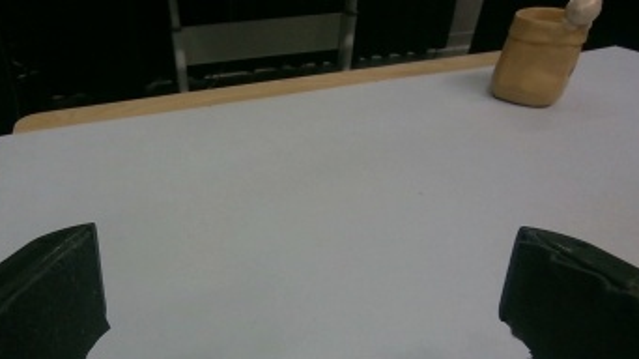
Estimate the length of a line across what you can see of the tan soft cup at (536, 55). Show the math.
Real size ≈ 6.8 cm
Edge pixels: (504, 43), (572, 69)
Apparent size = √((572 − 504)² + (69 − 43)²) = 73 px
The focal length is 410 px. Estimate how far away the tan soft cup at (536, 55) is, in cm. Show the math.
Distance = focal length × real size / apparent size = 410 × 6.8 / 73 = 38.2 cm
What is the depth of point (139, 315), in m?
0.213
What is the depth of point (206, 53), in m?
1.719
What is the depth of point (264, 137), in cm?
36.9
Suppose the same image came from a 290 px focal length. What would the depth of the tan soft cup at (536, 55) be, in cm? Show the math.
Distance = focal length × real size / apparent size = 290 × 6.8 / 73 = 27.0 cm
